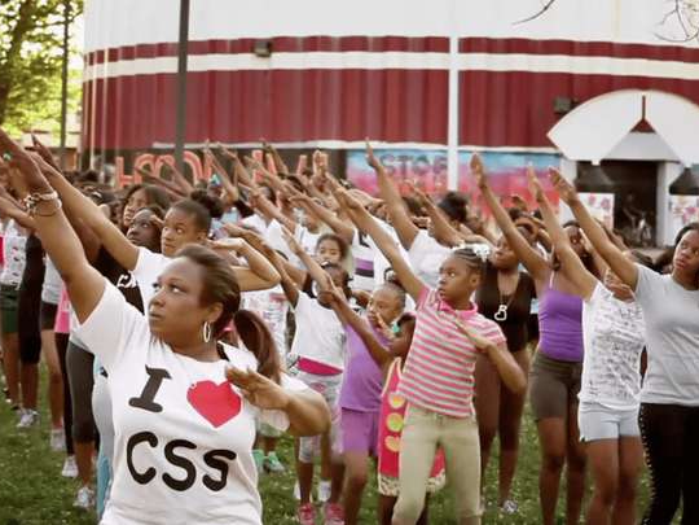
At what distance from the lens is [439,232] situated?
32.2 feet

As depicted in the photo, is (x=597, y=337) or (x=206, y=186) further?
(x=206, y=186)

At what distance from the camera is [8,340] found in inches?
500

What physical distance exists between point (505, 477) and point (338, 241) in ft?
6.68

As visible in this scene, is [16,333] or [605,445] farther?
[16,333]

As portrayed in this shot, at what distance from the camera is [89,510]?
9.28 meters

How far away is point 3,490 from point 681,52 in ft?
90.5

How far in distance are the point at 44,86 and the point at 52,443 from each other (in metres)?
29.2

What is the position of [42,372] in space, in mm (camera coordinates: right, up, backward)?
(-3365, -1205, -15530)

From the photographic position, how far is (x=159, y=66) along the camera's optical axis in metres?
35.4

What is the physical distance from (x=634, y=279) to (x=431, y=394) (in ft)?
4.32

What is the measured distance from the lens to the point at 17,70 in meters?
37.4

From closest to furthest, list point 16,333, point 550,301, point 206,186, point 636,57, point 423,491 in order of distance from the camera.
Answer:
point 423,491
point 550,301
point 16,333
point 206,186
point 636,57

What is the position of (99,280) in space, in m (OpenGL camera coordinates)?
(-0.79, -0.06, -4.48)

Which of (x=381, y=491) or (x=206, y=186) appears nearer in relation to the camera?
(x=381, y=491)

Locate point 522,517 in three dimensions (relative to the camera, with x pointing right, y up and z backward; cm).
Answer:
(118, -175, -978)

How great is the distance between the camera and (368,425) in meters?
9.02

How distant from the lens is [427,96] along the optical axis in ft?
109

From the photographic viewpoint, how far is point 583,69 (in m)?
33.9

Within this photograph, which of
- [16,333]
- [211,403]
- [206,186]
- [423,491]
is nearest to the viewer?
[211,403]

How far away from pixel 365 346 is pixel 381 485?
35.0 inches

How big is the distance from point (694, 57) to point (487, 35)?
215 inches

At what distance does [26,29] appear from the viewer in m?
35.6
